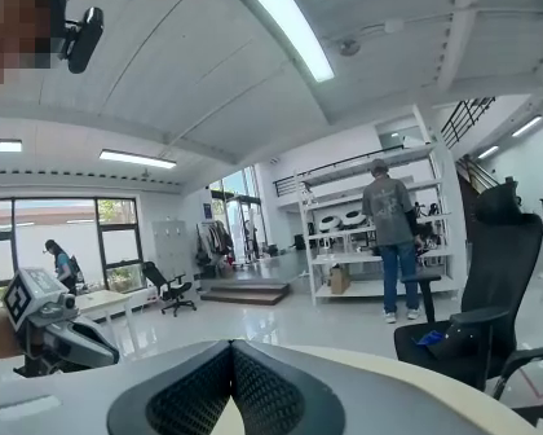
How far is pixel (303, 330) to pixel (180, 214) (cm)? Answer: Close to 415.9 centimetres.
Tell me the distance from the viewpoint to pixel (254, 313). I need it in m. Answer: The camera is 2.753 metres from pixel (254, 313).
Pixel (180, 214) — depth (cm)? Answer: 479.0 centimetres or so.
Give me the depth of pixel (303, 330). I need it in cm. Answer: Its depth is about 207.0 centimetres.
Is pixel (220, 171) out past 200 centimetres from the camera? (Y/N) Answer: Y.
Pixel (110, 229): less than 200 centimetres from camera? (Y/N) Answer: N.
